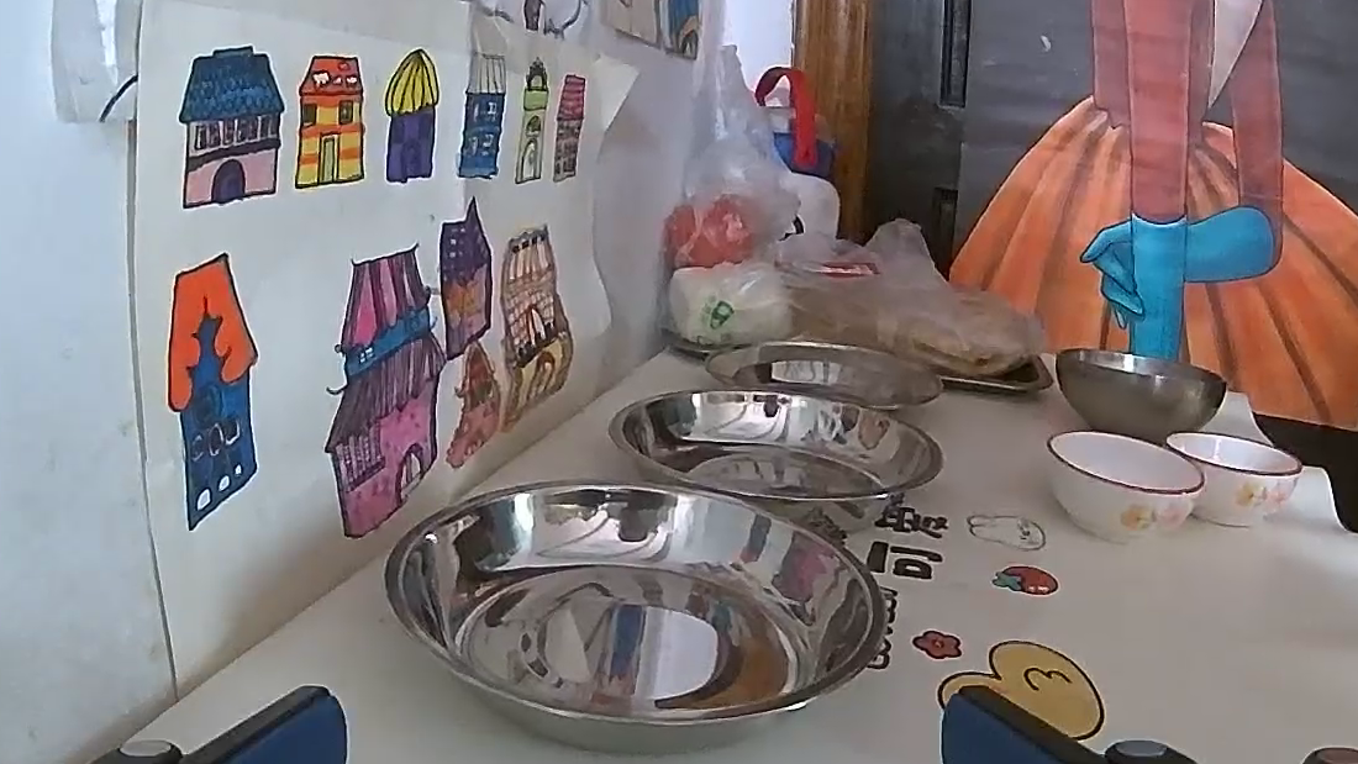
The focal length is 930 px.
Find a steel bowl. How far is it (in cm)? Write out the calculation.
Pixel: (616, 616)
Endpoints: (395, 614), (884, 624)
Size in pixels = √((884 - 395)² + (624 - 614)²) = 489 px
Actual size ≈ 15.4 cm
Depth = focal length × actual size / size in pixels = 930 × 15.4 / 489 = 29.3 cm
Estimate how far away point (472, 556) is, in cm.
31.3
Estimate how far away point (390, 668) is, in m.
0.298
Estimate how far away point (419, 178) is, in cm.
36.0
